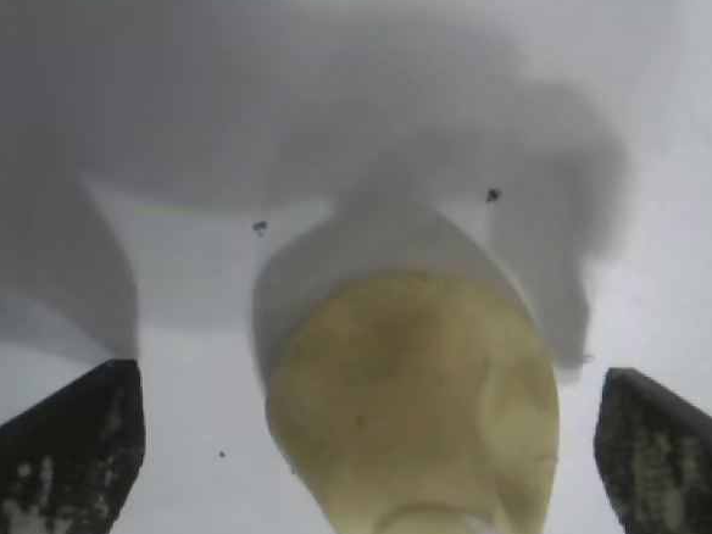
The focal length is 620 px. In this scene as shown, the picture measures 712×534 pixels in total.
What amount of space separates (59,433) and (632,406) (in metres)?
0.091

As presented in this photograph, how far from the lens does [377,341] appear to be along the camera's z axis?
0.111m

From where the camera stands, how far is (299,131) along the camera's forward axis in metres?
0.116

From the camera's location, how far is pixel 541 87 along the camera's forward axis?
0.112m

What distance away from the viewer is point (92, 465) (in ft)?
0.337

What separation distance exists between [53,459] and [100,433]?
1.4 cm

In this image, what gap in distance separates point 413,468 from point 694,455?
4.1 centimetres

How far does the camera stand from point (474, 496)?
0.327 ft

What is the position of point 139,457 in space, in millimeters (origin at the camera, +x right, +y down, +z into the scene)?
(-41, 36, 122)

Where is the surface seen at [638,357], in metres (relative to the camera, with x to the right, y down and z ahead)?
(0.061, 0.020, 0.136)

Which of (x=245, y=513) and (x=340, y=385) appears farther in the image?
(x=245, y=513)

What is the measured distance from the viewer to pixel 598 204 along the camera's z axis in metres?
0.121

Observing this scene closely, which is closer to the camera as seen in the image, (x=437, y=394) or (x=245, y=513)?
(x=437, y=394)

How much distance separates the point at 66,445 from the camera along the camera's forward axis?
9.5 cm

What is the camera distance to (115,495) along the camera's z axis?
0.368 ft

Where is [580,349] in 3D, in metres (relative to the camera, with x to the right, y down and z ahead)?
(0.049, 0.018, 0.135)

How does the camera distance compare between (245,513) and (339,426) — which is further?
(245,513)

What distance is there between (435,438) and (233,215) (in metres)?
0.057

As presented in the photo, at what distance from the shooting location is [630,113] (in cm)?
11.4
